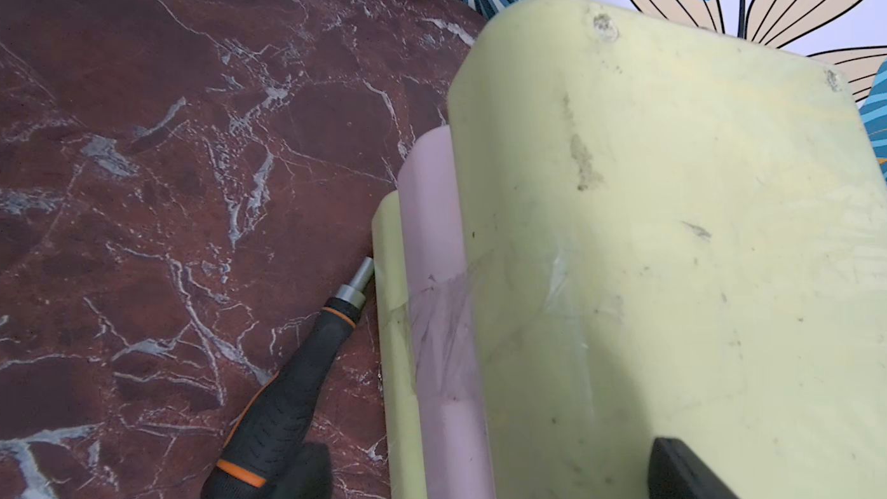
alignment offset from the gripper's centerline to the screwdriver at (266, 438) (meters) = left: 0.12 / down: 0.11
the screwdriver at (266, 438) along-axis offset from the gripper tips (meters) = 0.09
